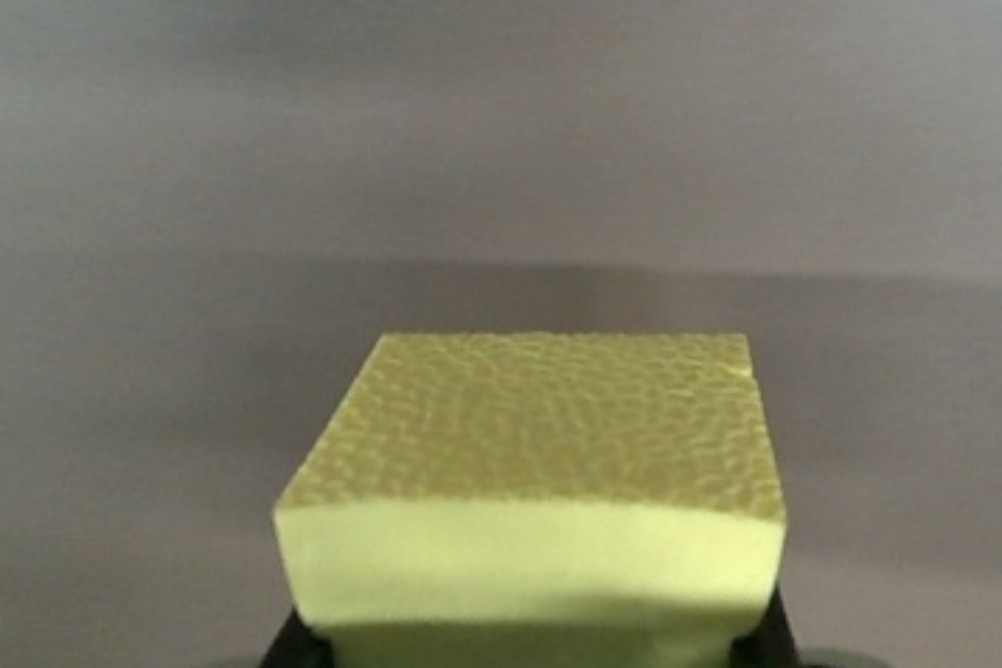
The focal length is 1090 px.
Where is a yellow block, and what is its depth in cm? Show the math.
Location: (534, 523)
Edges: (296, 597), (767, 597)
Span in the image = 767 - 296 = 471 px
Actual span ≈ 5.4 cm
Distance = focal length * actual span / span in the image = 1090 * 5.4 / 471 = 12.5 cm
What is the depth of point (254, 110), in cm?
23.4
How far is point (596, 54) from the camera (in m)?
0.222
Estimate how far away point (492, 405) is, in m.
0.148
